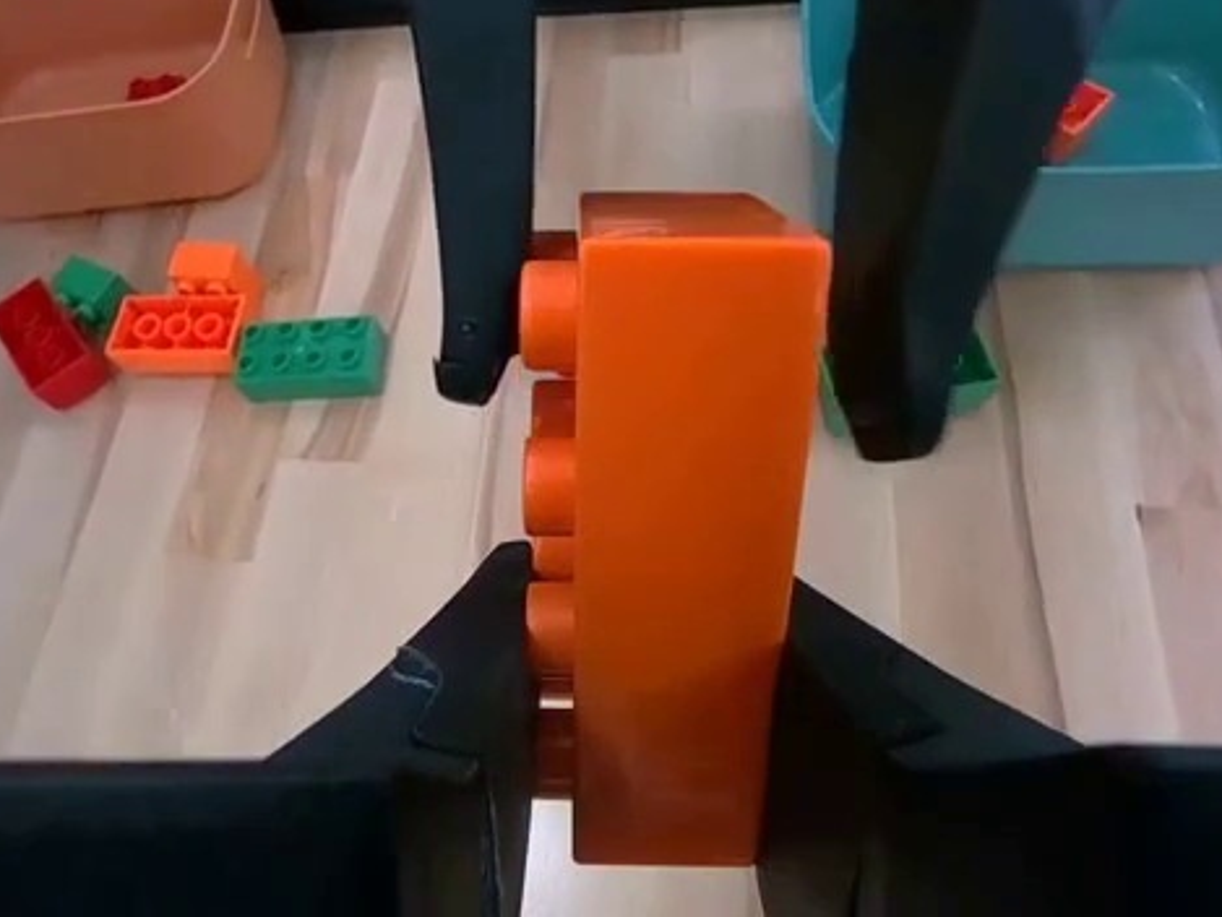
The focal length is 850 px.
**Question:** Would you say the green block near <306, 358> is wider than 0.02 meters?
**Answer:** yes

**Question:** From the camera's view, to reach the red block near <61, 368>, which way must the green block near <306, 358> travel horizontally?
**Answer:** left

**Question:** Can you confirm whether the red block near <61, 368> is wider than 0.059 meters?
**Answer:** no

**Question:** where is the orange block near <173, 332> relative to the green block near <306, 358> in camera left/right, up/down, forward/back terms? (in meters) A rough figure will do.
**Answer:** left: 0.07 meters, up: 0.01 meters, forward: 0.02 meters

